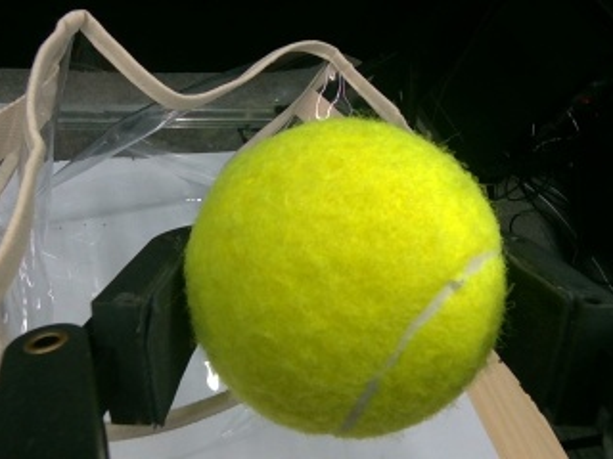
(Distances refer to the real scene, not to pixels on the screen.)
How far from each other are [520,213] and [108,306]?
176.9 centimetres

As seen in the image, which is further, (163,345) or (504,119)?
(504,119)

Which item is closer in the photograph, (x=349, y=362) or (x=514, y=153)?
(x=349, y=362)

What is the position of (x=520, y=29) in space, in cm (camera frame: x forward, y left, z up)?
(124.6, -64.0, 60.0)

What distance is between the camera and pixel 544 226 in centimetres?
161.9

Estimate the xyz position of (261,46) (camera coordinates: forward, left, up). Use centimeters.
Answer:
(121.7, 13.2, 53.7)

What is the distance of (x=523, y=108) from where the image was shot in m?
1.35

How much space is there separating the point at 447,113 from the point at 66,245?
4.994 ft

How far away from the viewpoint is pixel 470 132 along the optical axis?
1548mm

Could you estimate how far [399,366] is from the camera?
66 mm

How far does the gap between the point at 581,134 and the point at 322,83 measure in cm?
169.6

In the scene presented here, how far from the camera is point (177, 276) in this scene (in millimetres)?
80

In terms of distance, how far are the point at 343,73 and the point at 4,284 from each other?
0.892 feet

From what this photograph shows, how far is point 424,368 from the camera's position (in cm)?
6.7

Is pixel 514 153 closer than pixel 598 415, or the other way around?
pixel 598 415

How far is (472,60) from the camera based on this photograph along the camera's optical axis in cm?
140.7

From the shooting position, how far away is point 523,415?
0.42 m

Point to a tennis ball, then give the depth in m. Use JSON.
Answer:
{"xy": [343, 278], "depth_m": 0.065}
